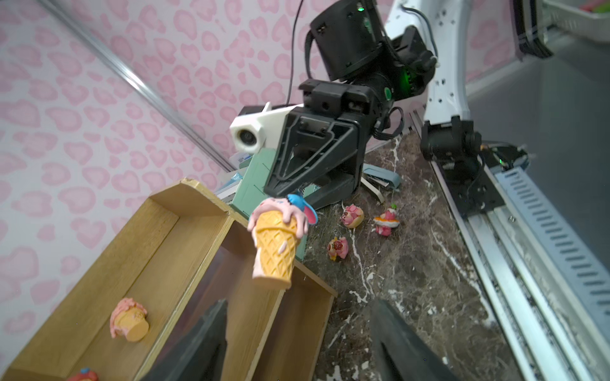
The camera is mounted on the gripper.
> Relative to the hand, does the ice-cream cone toy at column 128, row 318 fall on the left or right?
left
> In the gripper's camera frame: up or down to point at the ice-cream cone toy at column 128, row 318?
down
